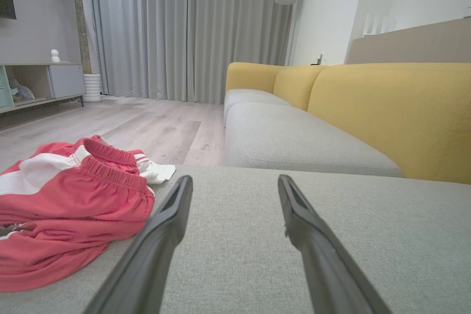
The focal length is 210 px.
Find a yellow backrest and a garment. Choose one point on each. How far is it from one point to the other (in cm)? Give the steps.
Yellow backrest: pixel (428, 111), depth ≈ 66.5 cm
Garment: pixel (67, 202), depth ≈ 21.0 cm
Gap in the image plane ≈ 82.1 cm
Depth gap = 66.5 − 21.0 = 45.5 cm
Total distance = √(gap in the image plane² + depth gap²) = √(82.1² + 45.5²) = 93.9 cm
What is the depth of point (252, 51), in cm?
340.3
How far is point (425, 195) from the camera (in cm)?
41.2
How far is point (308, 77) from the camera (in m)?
1.663
